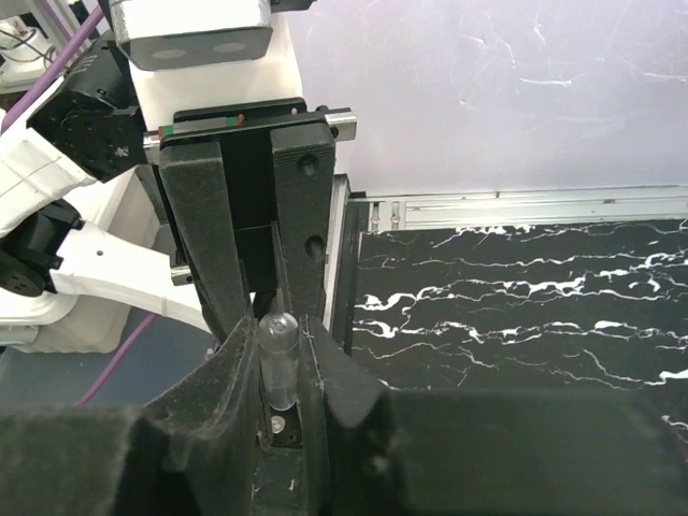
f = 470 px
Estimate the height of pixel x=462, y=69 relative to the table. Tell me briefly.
Its height is 17.9 cm.

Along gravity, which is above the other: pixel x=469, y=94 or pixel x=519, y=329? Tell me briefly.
Pixel x=469, y=94 is higher.

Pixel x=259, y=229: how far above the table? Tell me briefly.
Its height is 38.0 cm.

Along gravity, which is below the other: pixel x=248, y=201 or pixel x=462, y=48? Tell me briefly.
Pixel x=462, y=48 is lower.

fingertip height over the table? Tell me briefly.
I'd estimate 39.0 cm.

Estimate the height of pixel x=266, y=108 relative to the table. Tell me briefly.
It's 42.3 cm up.

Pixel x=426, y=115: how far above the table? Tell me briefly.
It's 11.4 cm up.

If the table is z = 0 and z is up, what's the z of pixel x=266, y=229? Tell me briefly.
Its height is 37.9 cm.

